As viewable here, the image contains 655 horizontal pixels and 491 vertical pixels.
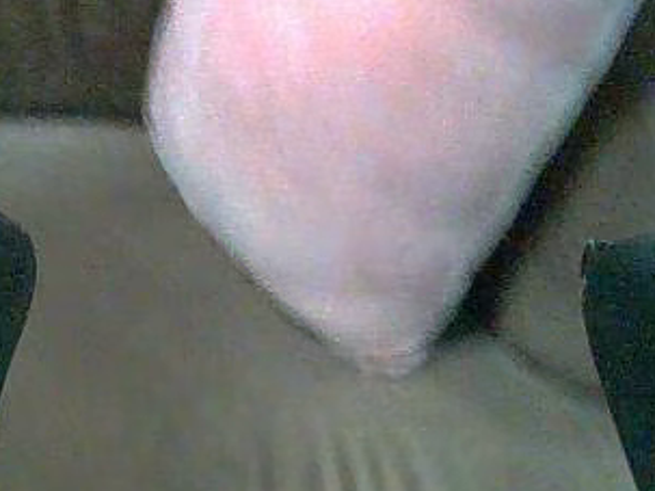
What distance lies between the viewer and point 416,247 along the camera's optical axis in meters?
0.482

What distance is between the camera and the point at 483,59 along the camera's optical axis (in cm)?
39.5

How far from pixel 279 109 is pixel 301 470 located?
19.4 centimetres

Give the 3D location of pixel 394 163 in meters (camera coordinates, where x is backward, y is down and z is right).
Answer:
(-0.441, -0.040, 0.033)

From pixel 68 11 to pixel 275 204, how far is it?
0.232 metres

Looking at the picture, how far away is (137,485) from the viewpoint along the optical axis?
1.503ft

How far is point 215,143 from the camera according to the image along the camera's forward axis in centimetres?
50.3

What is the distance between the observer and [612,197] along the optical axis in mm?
471

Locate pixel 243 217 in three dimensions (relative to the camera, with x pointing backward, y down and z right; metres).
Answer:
(-0.519, -0.016, -0.050)

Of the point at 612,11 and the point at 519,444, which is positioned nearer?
the point at 612,11

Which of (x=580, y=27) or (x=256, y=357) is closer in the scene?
(x=580, y=27)

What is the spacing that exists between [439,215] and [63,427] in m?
0.231

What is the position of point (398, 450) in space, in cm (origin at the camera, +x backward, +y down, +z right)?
(-50.3, 11.5, 3.9)

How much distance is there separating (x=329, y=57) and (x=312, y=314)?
0.177 meters

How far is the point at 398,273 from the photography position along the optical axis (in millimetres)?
501

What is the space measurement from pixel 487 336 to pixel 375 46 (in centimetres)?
23.1

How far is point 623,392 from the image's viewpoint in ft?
0.323

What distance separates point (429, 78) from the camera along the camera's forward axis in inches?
15.99

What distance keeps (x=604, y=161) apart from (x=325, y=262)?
0.158m

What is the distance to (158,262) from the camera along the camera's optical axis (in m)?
0.549
